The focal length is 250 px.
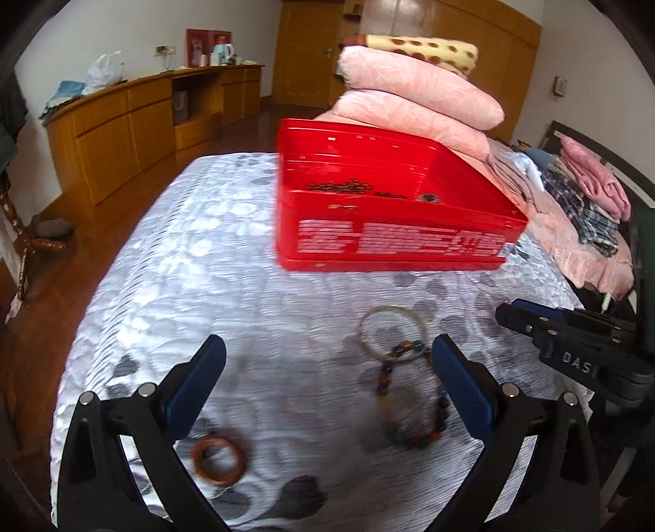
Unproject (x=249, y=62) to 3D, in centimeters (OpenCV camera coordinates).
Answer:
(-80.9, -209.1, 181.1)

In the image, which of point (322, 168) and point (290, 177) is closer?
point (290, 177)

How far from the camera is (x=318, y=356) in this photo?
0.147m

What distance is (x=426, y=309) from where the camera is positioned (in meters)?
0.185

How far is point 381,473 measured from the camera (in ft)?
0.324

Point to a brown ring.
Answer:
[219,454]

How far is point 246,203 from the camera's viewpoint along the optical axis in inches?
9.89

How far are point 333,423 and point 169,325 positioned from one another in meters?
0.120

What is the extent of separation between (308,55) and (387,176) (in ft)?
12.608

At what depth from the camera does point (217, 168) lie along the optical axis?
30.3cm

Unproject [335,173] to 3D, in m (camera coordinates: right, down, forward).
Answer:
(0.008, -0.135, 0.339)

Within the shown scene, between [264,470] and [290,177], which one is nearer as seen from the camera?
[264,470]

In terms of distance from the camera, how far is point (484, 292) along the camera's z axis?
0.209 m

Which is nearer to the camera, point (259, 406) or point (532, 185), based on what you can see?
point (259, 406)

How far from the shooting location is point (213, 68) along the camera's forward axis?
131.9cm

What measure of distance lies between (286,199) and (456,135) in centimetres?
92.0

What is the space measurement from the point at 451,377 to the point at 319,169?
317mm

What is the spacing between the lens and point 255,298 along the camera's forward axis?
17.0 cm

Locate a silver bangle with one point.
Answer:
(390, 330)
